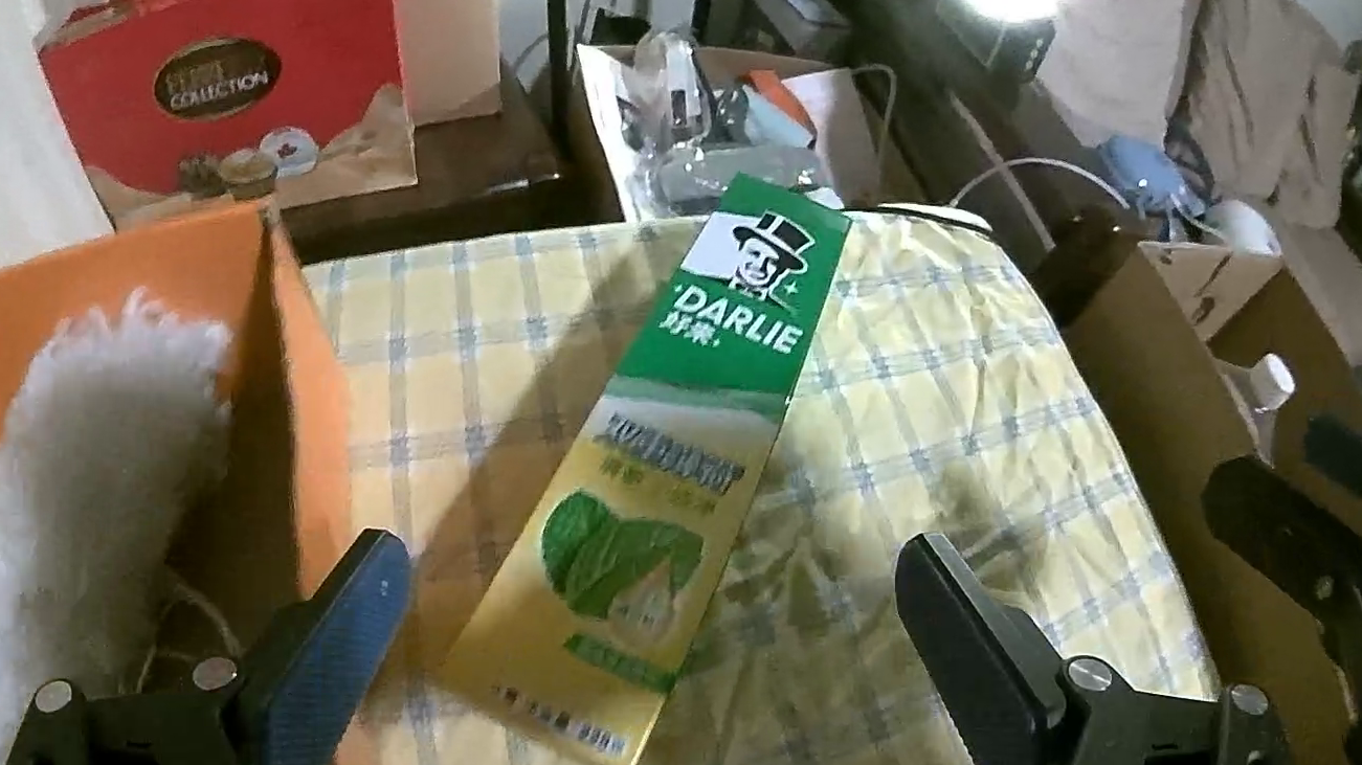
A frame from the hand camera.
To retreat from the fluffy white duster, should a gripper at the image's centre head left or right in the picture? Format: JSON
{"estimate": "right"}
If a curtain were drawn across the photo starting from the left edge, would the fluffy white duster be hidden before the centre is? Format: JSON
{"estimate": "yes"}
